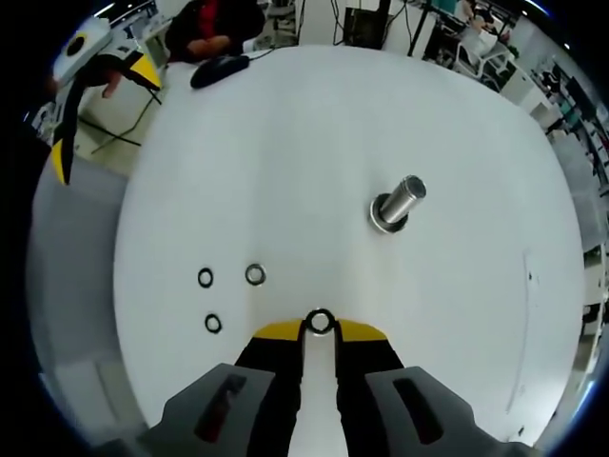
depth from camera for the washer located at <320, 321> -> Roughly 12.6 centimeters from the viewpoint.
From where this photo was taken, how far away is the spot at <363, 322>? -> Approximately 15.7 centimeters.
Which sits in front relative to the camera, the spot at <171, 170> or the spot at <442, 316>? -> That would be the spot at <442, 316>.
So is the spot at <426, 322> further from the camera than 10 centimeters, would you say? -> yep
distance from camera to the spot at <312, 400>? -> 13.7 centimeters or so.
Estimate the camera's range to the spot at <318, 276>. -> About 16.7 centimeters.
